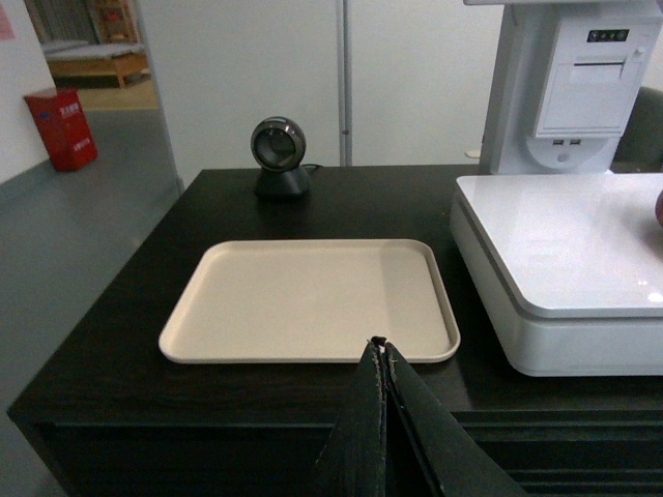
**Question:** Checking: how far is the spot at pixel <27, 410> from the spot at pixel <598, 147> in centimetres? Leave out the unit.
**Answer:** 75.4

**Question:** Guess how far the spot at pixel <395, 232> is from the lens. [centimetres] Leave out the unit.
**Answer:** 61.6

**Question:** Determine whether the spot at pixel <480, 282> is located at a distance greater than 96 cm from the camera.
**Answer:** No.

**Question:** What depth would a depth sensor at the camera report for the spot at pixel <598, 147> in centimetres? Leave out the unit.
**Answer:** 60.4

